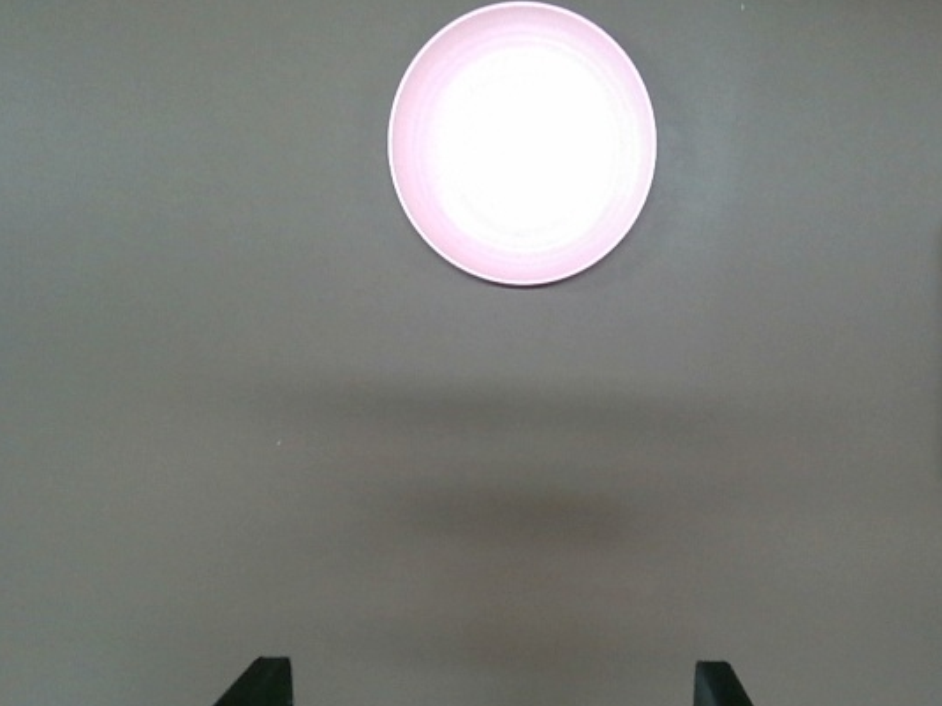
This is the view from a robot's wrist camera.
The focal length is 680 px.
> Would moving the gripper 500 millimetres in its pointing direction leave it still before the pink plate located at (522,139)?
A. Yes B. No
B
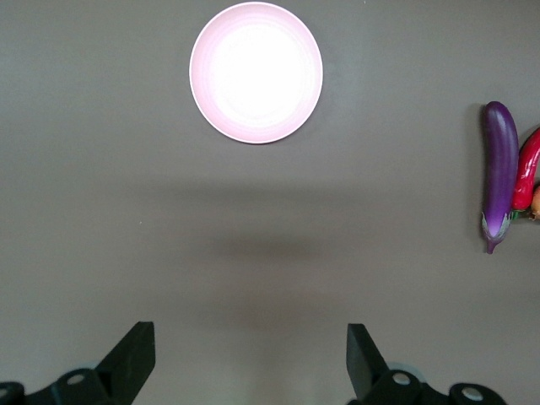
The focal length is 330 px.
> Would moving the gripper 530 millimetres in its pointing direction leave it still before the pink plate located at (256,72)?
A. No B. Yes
A
